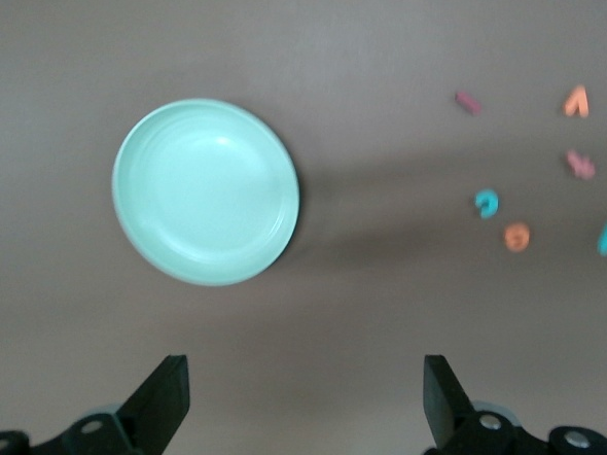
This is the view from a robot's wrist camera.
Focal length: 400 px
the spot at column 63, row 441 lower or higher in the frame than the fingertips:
lower
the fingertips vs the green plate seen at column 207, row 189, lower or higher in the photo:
lower
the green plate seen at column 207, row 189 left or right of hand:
left
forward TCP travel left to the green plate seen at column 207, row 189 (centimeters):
27
